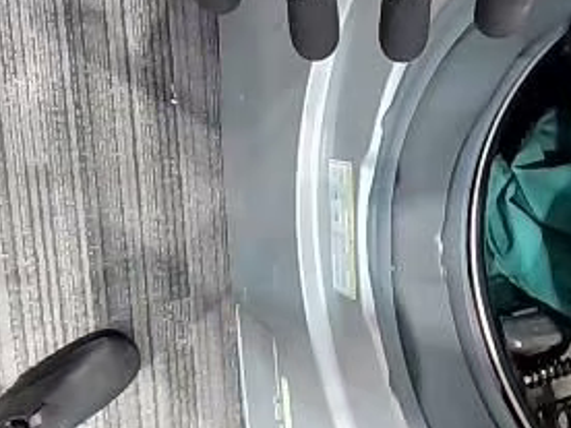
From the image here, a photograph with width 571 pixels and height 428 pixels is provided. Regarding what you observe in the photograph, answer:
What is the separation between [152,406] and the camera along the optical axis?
65.2cm

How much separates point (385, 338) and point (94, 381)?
11.63 inches

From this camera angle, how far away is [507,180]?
1.405 ft

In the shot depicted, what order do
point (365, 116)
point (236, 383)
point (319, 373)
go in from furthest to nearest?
point (236, 383)
point (319, 373)
point (365, 116)

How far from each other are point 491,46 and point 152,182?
377 mm

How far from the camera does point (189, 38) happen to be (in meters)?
0.595

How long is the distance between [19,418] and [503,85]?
45.4cm

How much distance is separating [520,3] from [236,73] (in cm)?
44.6

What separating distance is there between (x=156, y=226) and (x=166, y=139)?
0.081 metres

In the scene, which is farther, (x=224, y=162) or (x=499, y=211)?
(x=224, y=162)

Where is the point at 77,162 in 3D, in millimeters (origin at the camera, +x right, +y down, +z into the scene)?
(-177, -46, 589)

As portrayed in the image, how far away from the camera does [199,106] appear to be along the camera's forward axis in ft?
2.005

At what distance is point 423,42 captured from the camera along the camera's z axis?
18.4cm

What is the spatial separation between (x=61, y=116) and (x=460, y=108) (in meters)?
0.370

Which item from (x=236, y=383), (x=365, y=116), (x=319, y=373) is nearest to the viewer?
(x=365, y=116)

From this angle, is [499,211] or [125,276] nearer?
[499,211]

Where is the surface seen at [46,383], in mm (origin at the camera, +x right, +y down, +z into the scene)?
(-192, 137, 577)

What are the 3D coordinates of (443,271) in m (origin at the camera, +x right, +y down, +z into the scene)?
(0.092, 0.034, 0.369)

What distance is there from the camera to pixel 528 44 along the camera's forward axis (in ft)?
0.971

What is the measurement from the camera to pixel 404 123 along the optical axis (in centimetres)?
36.4

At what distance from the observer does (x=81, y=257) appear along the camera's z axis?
1.988ft

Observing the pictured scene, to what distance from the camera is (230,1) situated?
17.4 centimetres

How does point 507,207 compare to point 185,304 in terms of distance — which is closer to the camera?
point 507,207
